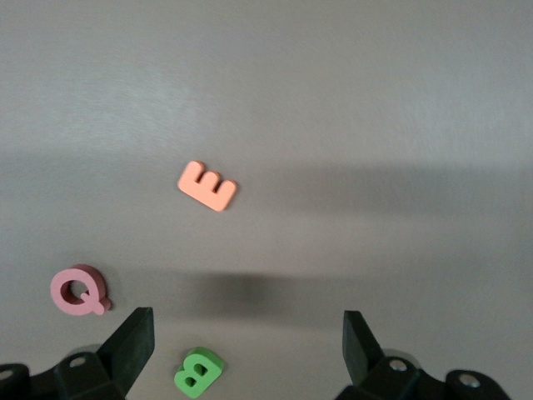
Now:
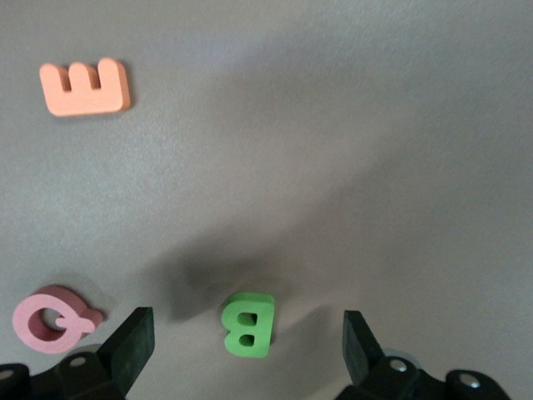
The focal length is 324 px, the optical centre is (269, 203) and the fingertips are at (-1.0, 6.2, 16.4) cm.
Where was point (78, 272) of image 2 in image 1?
[114, 268]
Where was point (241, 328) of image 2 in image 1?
[192, 372]
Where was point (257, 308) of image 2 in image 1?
[210, 367]
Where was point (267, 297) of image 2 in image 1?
[220, 363]
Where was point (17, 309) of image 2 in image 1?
[58, 273]
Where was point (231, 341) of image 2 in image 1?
[180, 376]
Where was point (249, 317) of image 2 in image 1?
[201, 369]
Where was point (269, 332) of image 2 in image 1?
[207, 385]
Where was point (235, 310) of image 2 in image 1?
[196, 360]
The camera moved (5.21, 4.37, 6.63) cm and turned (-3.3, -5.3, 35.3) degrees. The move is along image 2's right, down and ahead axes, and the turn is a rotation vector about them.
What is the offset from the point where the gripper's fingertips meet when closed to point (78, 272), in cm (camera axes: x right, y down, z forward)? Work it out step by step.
In image 1: (114, 268)
Lens distortion: small
Corrected for the turn = (114, 268) rotated by (3.3, 5.3, -35.3) degrees = (206, 313)
Shift in x = 206 - 78 = 128 px
Pixels from centre = 206 - 269 = -63 px
Depth = (focal length * move right - pixels from centre * move ahead) / shift = (324 * 5.21 - (-63) * 6.63) / 128 = (1688.04 - (-417.69)) / 128 = 2105.73 / 128 = 16.5 cm
Right of the camera = (x - centre x) * depth / focal length = (78 - 269) * 16.5 / 324 = -9.7 cm
Down from the camera = (y - centre y) * depth / focal length = (272 - 203) * 16.5 / 324 = 3.5 cm
Offset = (right, down, depth) - fingertips = (-9.7, 3.5, 16.5) - (-1.0, 6.2, 16.4) = (-8.7, -2.7, 0.1) cm
Would closing now pinch that exact spot? no
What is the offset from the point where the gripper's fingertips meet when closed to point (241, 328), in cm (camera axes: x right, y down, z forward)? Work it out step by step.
In image 1: (192, 372)
Lens distortion: small
Corrected for the turn = (192, 372) rotated by (3.3, 5.3, -35.3) degrees = (325, 354)
Shift in x = 325 - 241 = 84 px
Pixels from centre = 325 - 269 = 56 px
Depth = (focal length * move right - pixels from centre * move ahead) / shift = (324 * 5.21 - 56 * 6.63) / 84 = (1688.04 - 371.28) / 84 = 1316.76 / 84 = 15.7 cm
Right of the camera = (x - centre x) * depth / focal length = (241 - 269) * 15.7 / 324 = -1.4 cm
Down from the camera = (y - centre y) * depth / focal length = (328 - 203) * 15.7 / 324 = 6.1 cm
Offset = (right, down, depth) - fingertips = (-1.4, 6.1, 15.7) - (-1.0, 6.2, 16.4) = (-0.4, -0.1, -0.7) cm
Would closing now pinch that exact spot? yes
